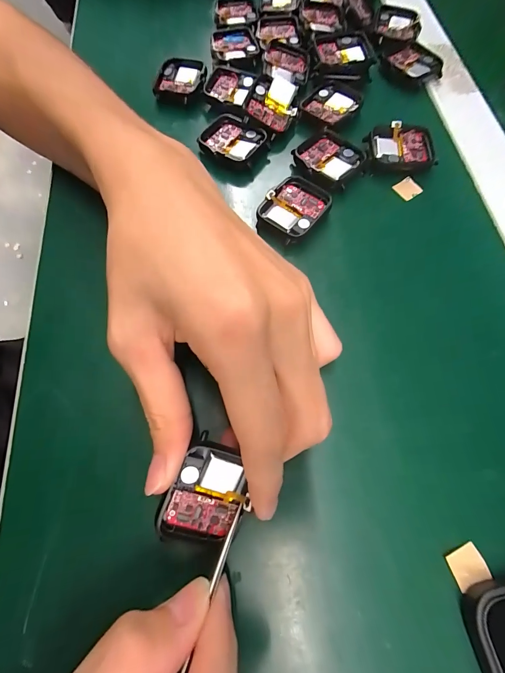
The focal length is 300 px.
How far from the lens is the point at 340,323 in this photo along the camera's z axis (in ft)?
0.79

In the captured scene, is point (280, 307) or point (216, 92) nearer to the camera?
point (280, 307)

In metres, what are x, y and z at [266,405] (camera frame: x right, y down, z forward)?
(0.005, 0.024, 0.104)

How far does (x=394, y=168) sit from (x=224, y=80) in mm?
150

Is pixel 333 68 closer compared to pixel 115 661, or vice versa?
pixel 115 661

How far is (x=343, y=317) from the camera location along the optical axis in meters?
0.24

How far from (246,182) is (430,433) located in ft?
0.74

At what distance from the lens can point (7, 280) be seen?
107.1 centimetres

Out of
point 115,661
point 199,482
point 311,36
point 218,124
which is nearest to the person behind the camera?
point 115,661

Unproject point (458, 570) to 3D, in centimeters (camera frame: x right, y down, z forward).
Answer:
(9.1, 10.3, 13.3)

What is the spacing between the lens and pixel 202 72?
0.790 ft

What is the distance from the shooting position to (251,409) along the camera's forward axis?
105 mm

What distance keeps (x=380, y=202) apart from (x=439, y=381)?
0.14 metres

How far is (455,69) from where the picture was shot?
250 mm

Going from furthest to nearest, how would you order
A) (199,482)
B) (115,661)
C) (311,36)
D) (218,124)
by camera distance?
1. (311,36)
2. (218,124)
3. (199,482)
4. (115,661)

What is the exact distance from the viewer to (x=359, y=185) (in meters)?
0.21

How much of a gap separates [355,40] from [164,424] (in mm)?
313

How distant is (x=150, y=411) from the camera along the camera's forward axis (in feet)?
0.41

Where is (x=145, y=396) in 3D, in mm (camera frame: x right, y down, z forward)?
(-44, 25, 124)

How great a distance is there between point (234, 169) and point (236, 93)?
0.248ft

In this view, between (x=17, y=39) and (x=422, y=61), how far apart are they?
0.943 ft

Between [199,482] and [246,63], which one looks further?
[246,63]

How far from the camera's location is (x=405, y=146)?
21.4 cm
